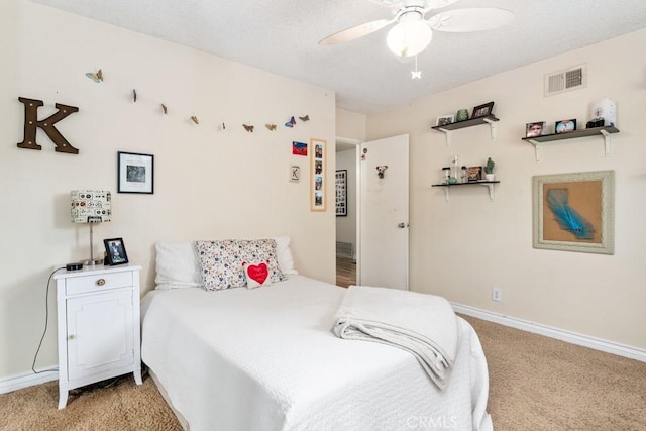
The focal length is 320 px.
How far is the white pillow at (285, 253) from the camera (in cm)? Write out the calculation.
Edge pixels: (281, 236), (289, 275)
True size ≈ 34.9 cm
Size in the image = √((289 - 281)² + (275 - 236)²) = 40 px
Depth = focal length × true size / size in the image = 320 × 34.9 / 40 = 279.2 cm
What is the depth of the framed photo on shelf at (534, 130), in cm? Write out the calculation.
Edge pixels: (525, 129), (544, 129)
True size ≈ 16.4 cm
Size in the image = 544 - 525 = 19 px
Depth = focal length × true size / size in the image = 320 × 16.4 / 19 = 276.2 cm
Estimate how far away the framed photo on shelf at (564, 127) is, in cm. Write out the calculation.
Edge pixels: (554, 127), (577, 124)
True size ≈ 18.3 cm
Size in the image = √((577 - 554)² + (127 - 124)²) = 23 px
Depth = focal length × true size / size in the image = 320 × 18.3 / 23 = 254.6 cm
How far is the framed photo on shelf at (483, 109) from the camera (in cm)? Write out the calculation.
Edge pixels: (471, 114), (493, 107)
True size ≈ 22.3 cm
Size in the image = √((493 - 471)² + (114 - 107)²) = 23 px
Depth = focal length × true size / size in the image = 320 × 22.3 / 23 = 310.3 cm
